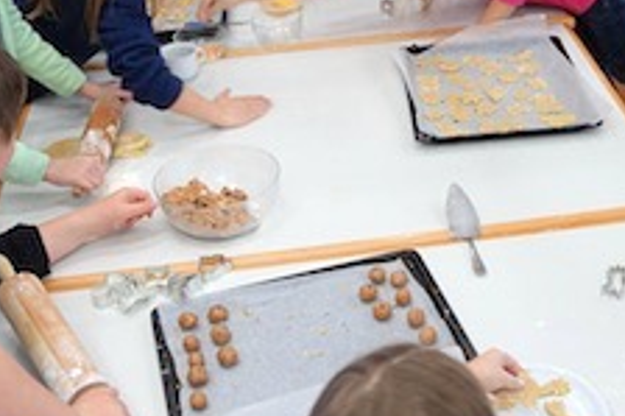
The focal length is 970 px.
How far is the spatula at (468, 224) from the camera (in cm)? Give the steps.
Endpoints: (451, 184), (481, 276)
Physical span ~ 14.1 cm
Apparent span = sqrt((481 - 451)**2 + (276 - 184)**2) = 97 px
Depth = focal length * physical span / apparent span = 970 * 14.1 / 97 = 141.0 cm
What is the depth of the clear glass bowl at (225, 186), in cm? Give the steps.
Endpoints: (153, 192), (278, 192)
Physical span ~ 19.3 cm
Apparent span = 278 - 153 = 125 px
Depth = focal length * physical span / apparent span = 970 * 19.3 / 125 = 149.8 cm
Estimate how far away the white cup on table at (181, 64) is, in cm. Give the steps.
Endpoints: (161, 53), (202, 53)
Physical span ~ 7.8 cm
Apparent span = 202 - 161 = 41 px
Depth = focal length * physical span / apparent span = 970 * 7.8 / 41 = 184.5 cm
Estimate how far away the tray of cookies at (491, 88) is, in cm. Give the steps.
Endpoints: (406, 96), (580, 80)
Physical span ~ 31.5 cm
Apparent span = sqrt((580 - 406)**2 + (96 - 80)**2) = 175 px
Depth = focal length * physical span / apparent span = 970 * 31.5 / 175 = 174.6 cm
